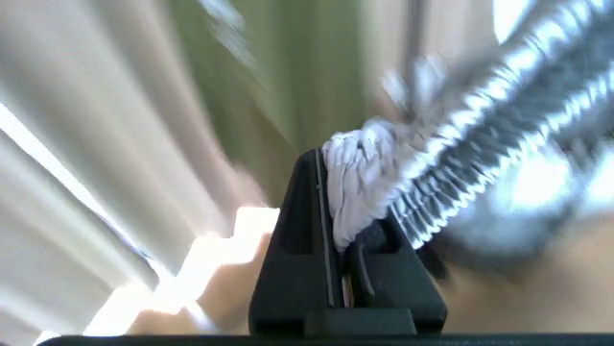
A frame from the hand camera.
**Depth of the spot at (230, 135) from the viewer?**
72.0cm

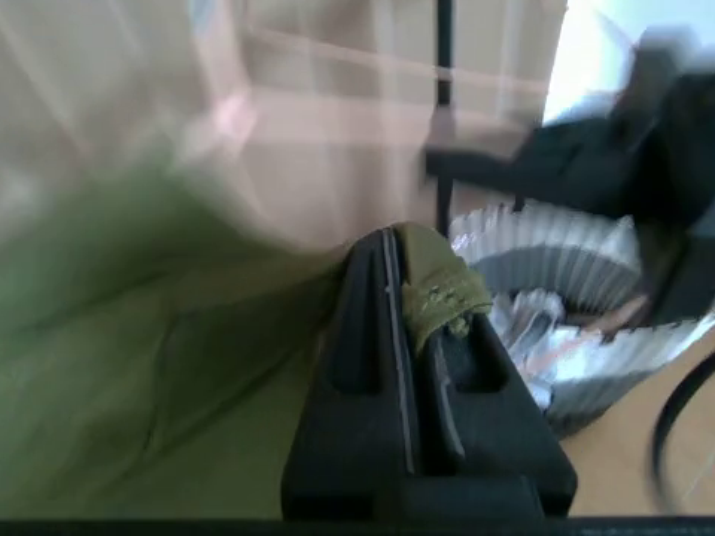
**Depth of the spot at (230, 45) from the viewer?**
61.9cm

